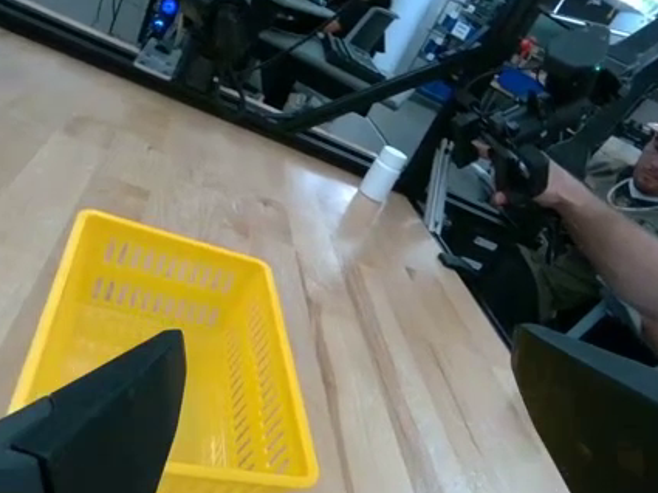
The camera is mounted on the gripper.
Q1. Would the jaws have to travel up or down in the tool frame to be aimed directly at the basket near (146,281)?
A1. Down

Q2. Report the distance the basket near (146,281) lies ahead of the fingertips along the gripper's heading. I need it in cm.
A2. 17.4 centimetres

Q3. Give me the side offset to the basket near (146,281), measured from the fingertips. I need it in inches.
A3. Left by 4.0 inches

